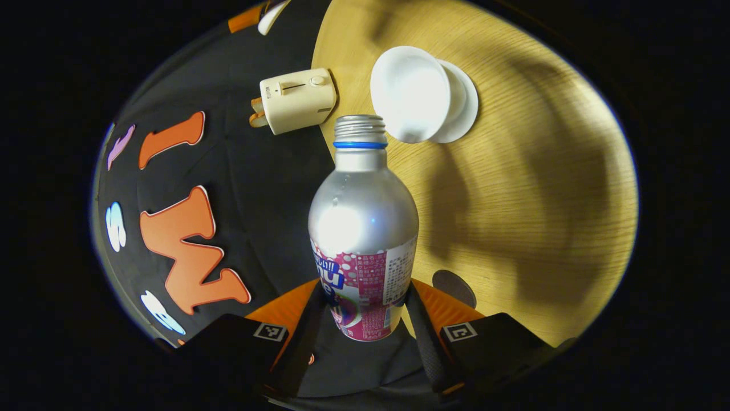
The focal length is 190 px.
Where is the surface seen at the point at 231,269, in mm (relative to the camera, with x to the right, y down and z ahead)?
(-399, 207, 414)

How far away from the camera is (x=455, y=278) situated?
0.873ft

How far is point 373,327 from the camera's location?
11.4 centimetres

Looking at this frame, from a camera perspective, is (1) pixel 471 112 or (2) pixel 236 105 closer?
(1) pixel 471 112

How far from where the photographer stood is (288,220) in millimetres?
519

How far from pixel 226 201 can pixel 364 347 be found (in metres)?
0.78

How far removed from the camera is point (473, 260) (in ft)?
0.73

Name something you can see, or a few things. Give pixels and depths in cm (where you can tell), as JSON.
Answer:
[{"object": "dark coaster", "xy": [454, 287], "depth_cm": 27.0}, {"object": "water bottle", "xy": [363, 228]}, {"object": "uncovered teacup", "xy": [410, 91], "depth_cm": 13.2}]

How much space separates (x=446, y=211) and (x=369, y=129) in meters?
0.21

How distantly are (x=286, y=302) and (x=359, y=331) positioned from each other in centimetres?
6.4

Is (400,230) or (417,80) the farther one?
(417,80)

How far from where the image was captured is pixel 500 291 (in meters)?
0.18

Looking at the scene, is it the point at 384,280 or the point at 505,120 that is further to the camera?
the point at 505,120

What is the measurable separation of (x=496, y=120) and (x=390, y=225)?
167mm

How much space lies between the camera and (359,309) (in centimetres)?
10.4

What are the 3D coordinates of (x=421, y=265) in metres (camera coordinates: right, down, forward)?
(0.122, 0.137, 0.359)

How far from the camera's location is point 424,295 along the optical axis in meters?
0.11

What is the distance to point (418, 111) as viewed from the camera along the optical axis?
0.13 m
